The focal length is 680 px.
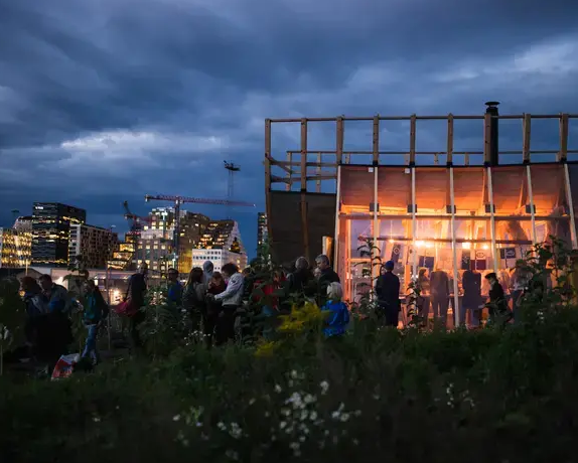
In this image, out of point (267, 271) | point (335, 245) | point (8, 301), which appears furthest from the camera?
point (335, 245)

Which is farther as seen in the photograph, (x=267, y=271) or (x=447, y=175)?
(x=447, y=175)

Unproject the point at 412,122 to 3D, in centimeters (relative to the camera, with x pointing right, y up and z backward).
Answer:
(321, 284, -1761)

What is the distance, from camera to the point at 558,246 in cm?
678

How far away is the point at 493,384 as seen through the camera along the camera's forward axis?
3.04 m

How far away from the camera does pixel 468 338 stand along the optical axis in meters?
4.69

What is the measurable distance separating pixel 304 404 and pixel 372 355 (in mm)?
556

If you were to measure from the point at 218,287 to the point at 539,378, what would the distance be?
8466mm

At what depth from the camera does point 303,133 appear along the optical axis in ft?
58.7

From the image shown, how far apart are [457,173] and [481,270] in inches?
114

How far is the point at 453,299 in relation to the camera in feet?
52.0

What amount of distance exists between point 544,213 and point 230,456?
15.9m

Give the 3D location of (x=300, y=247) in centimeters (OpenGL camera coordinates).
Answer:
(33, -45, -1929)

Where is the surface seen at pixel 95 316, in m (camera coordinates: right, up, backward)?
(-3.18, -1.40, -11.12)

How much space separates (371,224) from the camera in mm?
16887

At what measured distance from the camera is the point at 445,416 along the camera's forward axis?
260cm

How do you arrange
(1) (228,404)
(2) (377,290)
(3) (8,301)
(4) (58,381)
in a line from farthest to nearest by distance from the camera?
1. (2) (377,290)
2. (3) (8,301)
3. (4) (58,381)
4. (1) (228,404)

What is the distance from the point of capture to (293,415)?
2690 millimetres

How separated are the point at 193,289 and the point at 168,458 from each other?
8934 millimetres

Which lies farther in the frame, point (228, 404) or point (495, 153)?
point (495, 153)

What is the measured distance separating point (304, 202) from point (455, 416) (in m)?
15.6

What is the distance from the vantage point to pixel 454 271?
1599 centimetres

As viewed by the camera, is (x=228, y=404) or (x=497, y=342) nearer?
(x=228, y=404)
